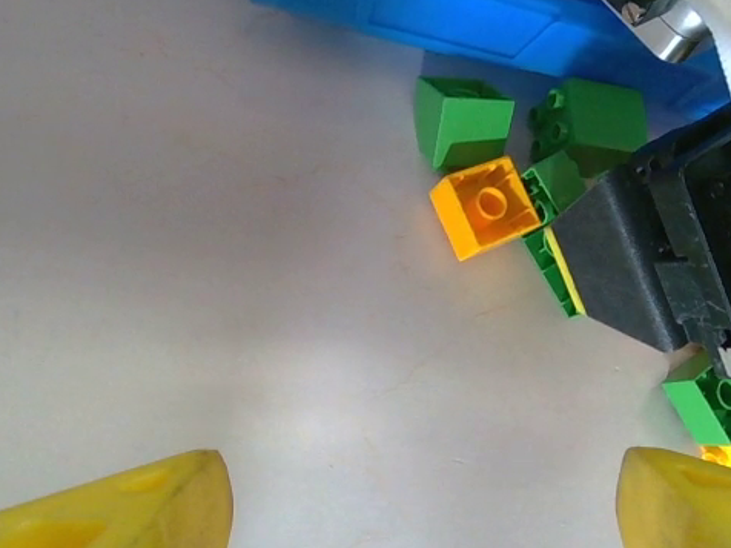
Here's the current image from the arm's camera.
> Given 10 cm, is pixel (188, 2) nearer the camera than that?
no
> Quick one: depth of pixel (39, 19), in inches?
9.0 in
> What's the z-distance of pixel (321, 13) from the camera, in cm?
22.9 cm
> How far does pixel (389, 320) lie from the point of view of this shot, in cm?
23.6 cm
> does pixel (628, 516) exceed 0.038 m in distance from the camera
yes
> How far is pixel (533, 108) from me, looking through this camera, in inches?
10.6 in
